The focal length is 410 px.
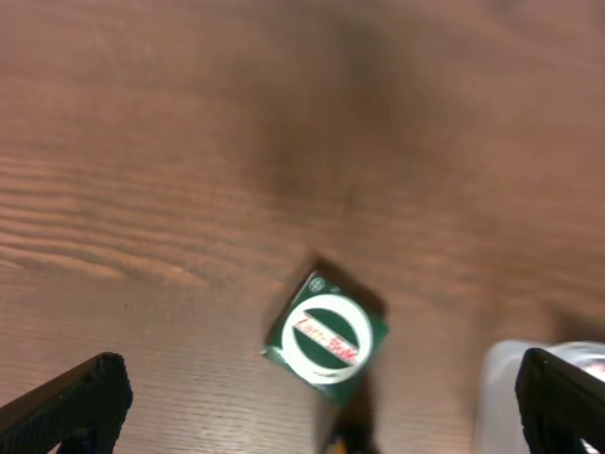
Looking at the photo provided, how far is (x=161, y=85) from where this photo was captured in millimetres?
308

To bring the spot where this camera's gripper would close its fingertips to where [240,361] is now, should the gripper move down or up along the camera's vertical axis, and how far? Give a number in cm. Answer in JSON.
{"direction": "down", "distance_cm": 5.8}

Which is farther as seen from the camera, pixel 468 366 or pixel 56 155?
pixel 56 155

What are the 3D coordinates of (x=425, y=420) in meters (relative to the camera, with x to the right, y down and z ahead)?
(0.084, 0.132, 0.275)

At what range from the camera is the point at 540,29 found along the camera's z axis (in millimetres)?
311

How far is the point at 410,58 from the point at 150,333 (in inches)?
10.87

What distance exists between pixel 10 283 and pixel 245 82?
0.220m

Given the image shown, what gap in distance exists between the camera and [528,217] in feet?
0.959

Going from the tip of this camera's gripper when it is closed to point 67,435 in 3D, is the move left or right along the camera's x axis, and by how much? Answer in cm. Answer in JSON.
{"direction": "left", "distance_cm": 4.5}

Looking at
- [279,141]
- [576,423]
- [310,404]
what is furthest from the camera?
[279,141]

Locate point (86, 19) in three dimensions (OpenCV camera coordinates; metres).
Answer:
(-0.166, -0.160, 0.316)

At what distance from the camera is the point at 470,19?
31.3cm

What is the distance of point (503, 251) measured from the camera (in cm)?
28.9

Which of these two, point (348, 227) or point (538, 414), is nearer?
point (538, 414)

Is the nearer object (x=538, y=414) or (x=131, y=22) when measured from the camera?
(x=538, y=414)

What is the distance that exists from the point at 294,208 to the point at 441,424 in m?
0.179

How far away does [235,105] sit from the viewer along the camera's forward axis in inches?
12.02

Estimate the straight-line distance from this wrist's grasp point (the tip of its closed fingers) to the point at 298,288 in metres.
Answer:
0.192

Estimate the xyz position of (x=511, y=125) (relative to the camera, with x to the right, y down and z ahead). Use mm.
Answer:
(156, -76, 301)

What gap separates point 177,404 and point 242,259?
107mm

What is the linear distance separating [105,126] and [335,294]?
0.683ft

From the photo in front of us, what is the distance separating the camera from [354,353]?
25.5 cm

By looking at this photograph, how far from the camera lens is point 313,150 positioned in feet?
0.985

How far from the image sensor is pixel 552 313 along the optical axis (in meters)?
0.283

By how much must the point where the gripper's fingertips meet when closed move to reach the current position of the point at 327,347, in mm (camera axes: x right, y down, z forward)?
(14, 42, 162)

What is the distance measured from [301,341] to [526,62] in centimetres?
26.7

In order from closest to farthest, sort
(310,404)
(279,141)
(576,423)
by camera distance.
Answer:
(576,423) < (310,404) < (279,141)
